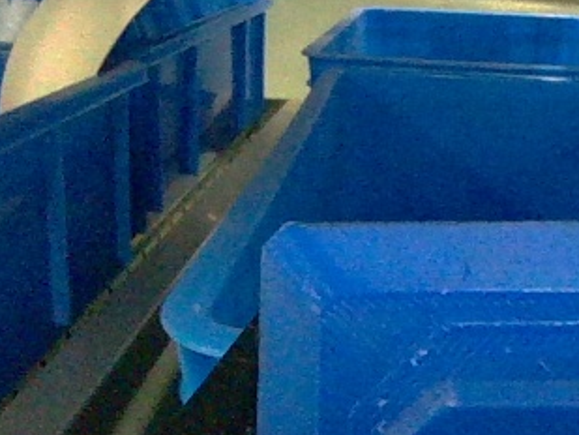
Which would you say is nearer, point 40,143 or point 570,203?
point 40,143

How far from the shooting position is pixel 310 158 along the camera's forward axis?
17.96 inches

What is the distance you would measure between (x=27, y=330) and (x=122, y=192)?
0.143 m

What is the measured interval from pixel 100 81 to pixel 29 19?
0.391 feet

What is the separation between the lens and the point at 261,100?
3.483ft

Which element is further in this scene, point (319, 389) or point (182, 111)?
point (182, 111)

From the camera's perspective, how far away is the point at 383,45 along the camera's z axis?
104.9 cm

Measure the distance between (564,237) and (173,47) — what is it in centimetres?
67.1

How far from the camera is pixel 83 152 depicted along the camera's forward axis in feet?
1.784

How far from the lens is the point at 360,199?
64.3 cm

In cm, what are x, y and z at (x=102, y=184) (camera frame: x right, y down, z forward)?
(-13.4, -2.5, 58.6)

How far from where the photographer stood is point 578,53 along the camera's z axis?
0.942m

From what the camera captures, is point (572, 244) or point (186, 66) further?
point (186, 66)

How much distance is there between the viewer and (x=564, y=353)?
0.060 m

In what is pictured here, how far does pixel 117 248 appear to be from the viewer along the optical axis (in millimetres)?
623

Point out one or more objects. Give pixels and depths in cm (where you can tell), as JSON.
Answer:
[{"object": "white sheet", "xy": [87, 15], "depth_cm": 59.2}, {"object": "blue container", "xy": [553, 149]}]

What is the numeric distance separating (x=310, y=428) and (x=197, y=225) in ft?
2.060

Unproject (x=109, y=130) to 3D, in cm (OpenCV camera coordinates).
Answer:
(-13.0, -6.5, 58.4)
